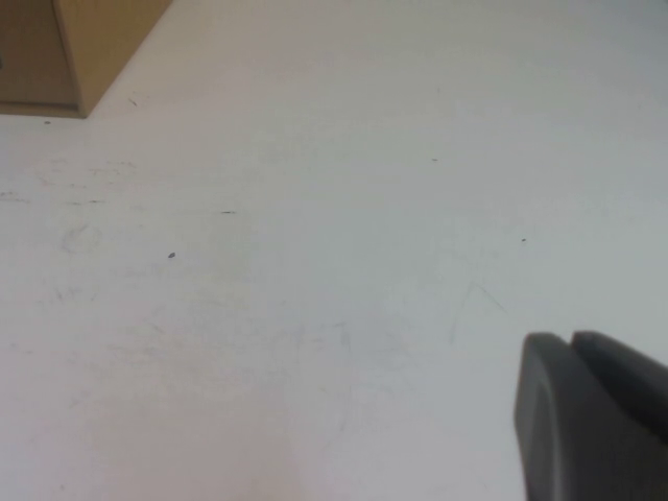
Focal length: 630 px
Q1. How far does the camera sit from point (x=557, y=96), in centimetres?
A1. 48.4 centimetres

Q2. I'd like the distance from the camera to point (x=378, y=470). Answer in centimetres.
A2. 24.5 centimetres

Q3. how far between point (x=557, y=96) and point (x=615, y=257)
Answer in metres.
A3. 0.189 metres

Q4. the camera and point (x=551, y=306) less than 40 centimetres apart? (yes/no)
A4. yes

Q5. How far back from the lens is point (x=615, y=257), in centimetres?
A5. 34.2 centimetres

